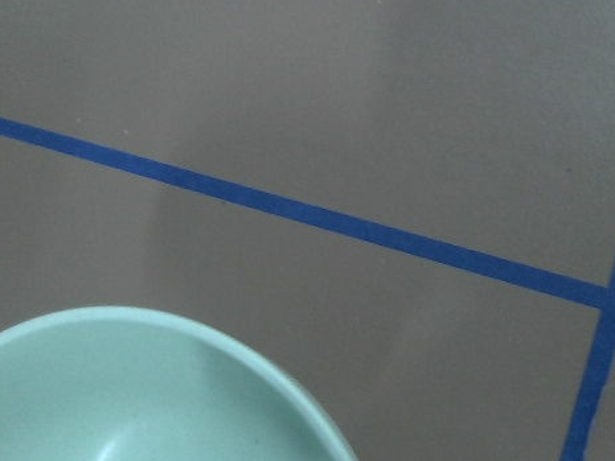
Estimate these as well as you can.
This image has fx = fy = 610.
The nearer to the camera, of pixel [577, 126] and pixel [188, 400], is pixel [188, 400].
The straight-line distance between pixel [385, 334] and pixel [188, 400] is 0.129 m.
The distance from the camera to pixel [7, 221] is 0.364 m.
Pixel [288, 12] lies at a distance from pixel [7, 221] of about 0.203 m.
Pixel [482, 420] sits 0.278 m from the camera.
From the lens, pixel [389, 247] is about 0.297 m away.
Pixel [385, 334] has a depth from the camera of 0.295 m.
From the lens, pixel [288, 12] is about 0.322 m away.
